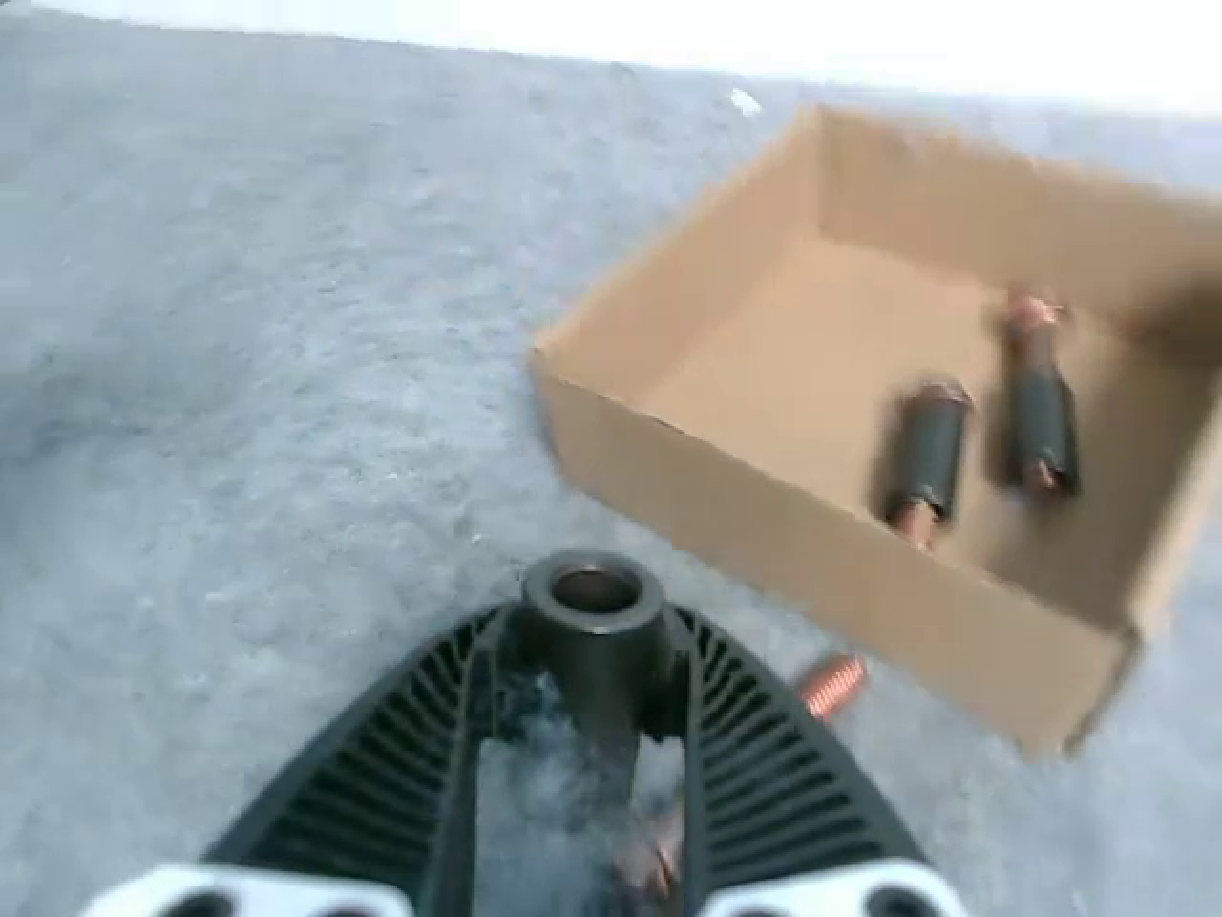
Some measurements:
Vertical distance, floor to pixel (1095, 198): 4 centimeters
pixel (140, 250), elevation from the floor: 0 centimeters
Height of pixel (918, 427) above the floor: 2 centimeters
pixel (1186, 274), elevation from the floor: 3 centimeters
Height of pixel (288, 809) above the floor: 11 centimeters
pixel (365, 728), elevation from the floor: 10 centimeters
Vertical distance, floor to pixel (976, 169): 4 centimeters
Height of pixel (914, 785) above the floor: 0 centimeters
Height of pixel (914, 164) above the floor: 4 centimeters
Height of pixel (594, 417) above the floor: 4 centimeters
